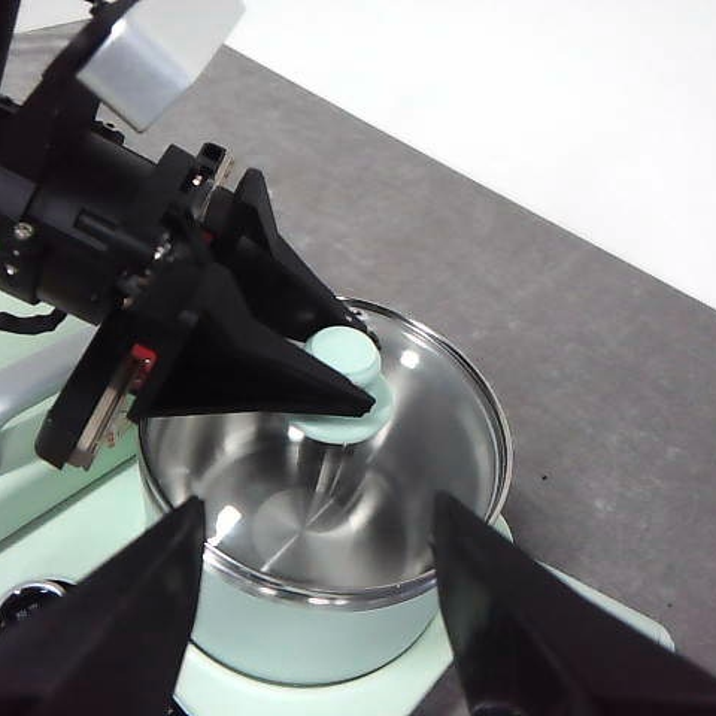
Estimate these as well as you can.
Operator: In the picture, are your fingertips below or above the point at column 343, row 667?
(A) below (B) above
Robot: B
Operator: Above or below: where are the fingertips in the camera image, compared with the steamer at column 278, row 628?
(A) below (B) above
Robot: B
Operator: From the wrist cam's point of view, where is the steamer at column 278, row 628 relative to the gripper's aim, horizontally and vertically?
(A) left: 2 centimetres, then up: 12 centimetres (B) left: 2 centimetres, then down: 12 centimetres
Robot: B
